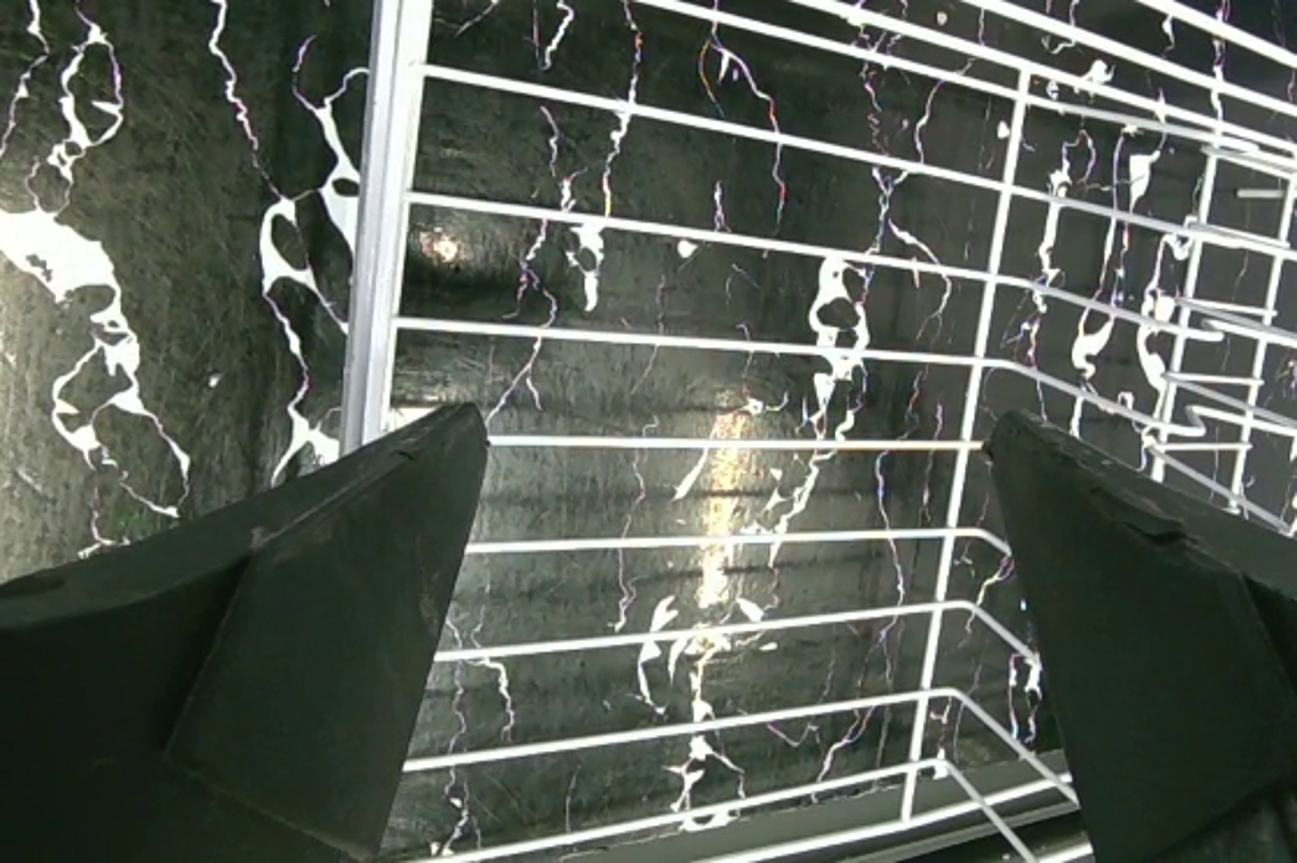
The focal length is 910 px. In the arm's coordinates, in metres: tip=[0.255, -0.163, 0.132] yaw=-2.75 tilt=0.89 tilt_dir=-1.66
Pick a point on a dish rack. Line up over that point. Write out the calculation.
Dish rack: at (1219, 284)
Going straight down, the gripper lands at: (523, 340)
Error right in the picture ≈ 0.320 m
Error up in the picture ≈ 0.006 m
Picture right, in the arm's axes = (cos(yaw), sin(yaw)) = (cos(-2.75), sin(-2.75)) = (-0.924, -0.382)
Picture up, in the arm's axes = (-sin(yaw), cos(yaw)) = (0.382, -0.924)
Move = error right · picture right + error up · picture up = 0.320 · (-0.924, -0.382) + 0.006 · (0.382, -0.924) = (-0.293, -0.128) m
Target = tip + move = (0.255, -0.163) + (-0.293, -0.128) = (-0.038, -0.291) m
Length of the move = √((-0.293)² + (-0.128)²) = 0.320 m
Lined up to begin with (within 0.02 m)? 0.320 ≥ 0.02, so no
